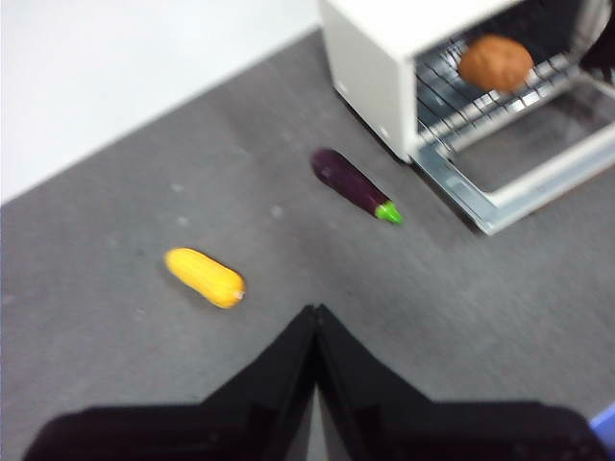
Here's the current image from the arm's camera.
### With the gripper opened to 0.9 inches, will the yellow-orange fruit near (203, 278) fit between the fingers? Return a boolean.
false

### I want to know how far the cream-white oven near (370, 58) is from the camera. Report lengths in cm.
50.7 centimetres

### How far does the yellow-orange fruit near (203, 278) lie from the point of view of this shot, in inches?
21.9 inches

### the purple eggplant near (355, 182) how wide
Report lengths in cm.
4.1 centimetres

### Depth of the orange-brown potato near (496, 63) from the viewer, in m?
0.526 metres

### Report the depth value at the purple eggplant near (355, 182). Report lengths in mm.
584 millimetres

